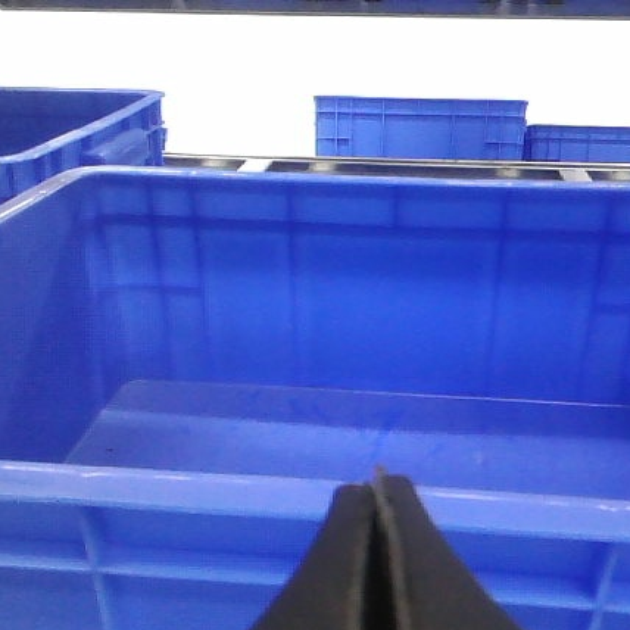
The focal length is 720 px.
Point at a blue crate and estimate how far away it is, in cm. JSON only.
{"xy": [432, 128], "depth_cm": 147.7}
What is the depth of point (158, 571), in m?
0.200
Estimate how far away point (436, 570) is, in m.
0.085
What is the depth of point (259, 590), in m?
0.205
